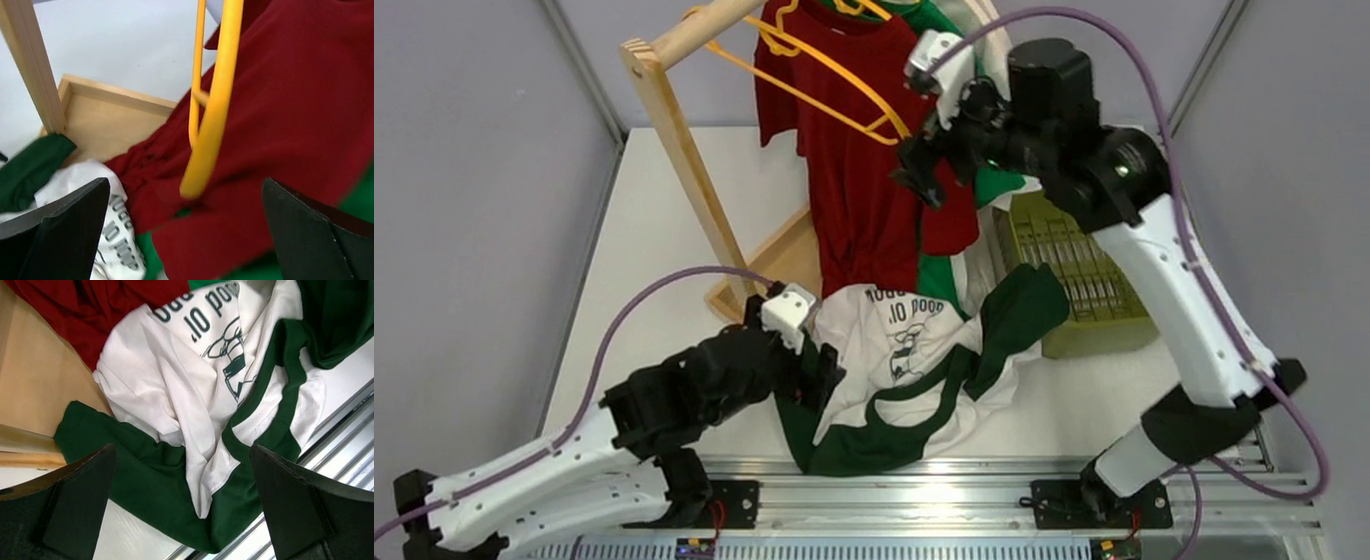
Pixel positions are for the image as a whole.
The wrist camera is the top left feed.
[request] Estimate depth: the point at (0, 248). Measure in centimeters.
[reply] 6.3cm
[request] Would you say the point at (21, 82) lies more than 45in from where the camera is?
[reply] no
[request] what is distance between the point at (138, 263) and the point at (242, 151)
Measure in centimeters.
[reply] 29.9cm
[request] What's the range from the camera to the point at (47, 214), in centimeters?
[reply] 9.2cm
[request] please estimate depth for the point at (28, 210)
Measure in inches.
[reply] 17.4in
